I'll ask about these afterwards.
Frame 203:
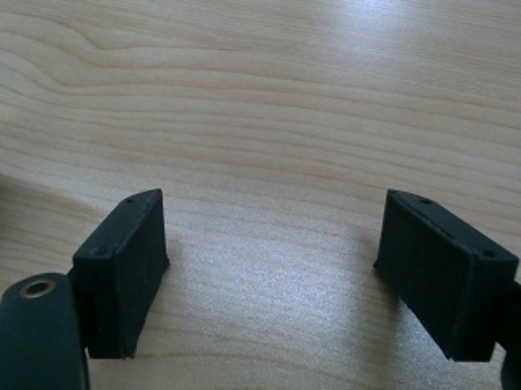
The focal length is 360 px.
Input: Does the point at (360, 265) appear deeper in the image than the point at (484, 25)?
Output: no
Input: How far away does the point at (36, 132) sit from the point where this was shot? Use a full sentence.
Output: The range from the camera to the point at (36, 132) is 128 millimetres.
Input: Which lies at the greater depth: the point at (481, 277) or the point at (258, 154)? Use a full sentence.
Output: Between the point at (258, 154) and the point at (481, 277), the one that lies farther from the camera is the point at (258, 154).
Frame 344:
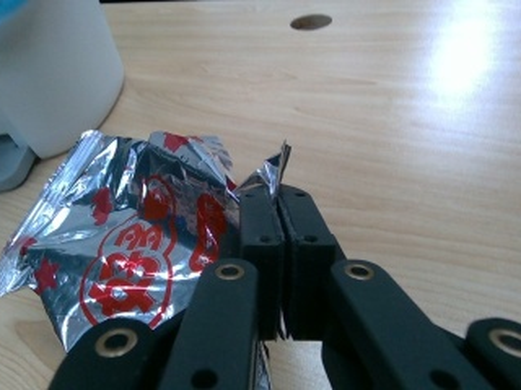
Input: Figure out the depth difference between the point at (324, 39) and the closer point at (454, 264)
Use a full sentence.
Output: The front-to-back separation from the point at (454, 264) back to the point at (324, 39) is 200 millimetres.
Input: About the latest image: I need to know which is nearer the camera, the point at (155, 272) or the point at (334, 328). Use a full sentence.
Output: Of the two, the point at (155, 272) and the point at (334, 328), the one nearest the camera is the point at (334, 328).
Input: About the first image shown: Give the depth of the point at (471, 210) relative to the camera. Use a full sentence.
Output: The range from the camera to the point at (471, 210) is 120 millimetres.
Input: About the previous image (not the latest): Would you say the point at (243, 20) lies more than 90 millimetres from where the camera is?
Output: yes
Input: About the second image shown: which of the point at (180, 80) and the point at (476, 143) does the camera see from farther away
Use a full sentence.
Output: Given the point at (180, 80) and the point at (476, 143), the farther one from the lens is the point at (180, 80).
